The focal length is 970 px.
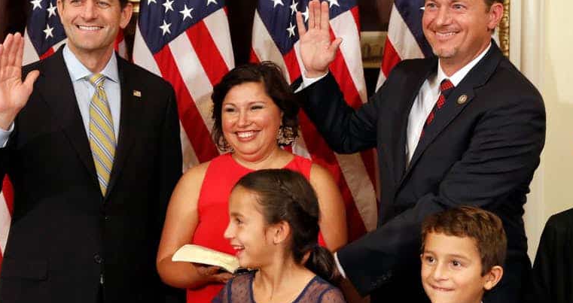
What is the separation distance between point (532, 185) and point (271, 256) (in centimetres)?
147

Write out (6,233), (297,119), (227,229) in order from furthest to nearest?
(6,233) → (297,119) → (227,229)

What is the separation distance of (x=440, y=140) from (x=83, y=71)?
45.4 inches

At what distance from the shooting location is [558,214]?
288 cm

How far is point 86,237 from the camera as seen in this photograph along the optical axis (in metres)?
3.03

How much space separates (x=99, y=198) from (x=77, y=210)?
0.08 metres

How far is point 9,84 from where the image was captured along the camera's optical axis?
277 cm

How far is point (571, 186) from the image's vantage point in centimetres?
375

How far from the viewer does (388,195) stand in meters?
3.00

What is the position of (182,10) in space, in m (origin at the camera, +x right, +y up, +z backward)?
(-0.41, 0.56, -3.85)

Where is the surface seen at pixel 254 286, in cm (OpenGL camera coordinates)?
(-9, -39, -277)

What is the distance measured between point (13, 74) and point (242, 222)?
0.79m

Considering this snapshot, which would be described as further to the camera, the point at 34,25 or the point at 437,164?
the point at 34,25

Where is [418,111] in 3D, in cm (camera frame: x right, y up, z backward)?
(42, 13, -308)

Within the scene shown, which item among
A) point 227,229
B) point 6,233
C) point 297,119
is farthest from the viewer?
point 6,233

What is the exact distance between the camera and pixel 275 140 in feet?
10.4

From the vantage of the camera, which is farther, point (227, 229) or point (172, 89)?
point (172, 89)

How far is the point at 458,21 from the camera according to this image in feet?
9.57

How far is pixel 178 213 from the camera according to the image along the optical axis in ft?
10.1

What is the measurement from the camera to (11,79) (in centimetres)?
279

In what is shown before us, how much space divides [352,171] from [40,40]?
1.35 meters

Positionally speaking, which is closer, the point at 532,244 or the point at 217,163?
the point at 217,163

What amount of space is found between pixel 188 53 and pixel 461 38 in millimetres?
1310
